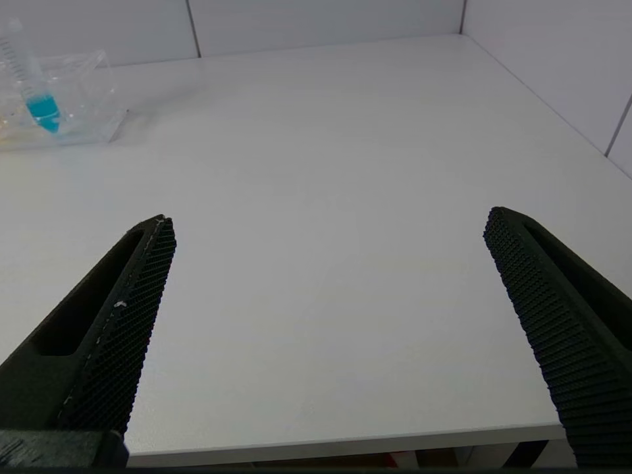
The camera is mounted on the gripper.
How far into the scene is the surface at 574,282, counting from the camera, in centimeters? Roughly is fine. approx. 9 cm
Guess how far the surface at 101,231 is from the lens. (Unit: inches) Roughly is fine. approx. 14 in
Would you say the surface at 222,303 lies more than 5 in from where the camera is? yes
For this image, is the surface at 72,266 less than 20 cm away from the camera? no
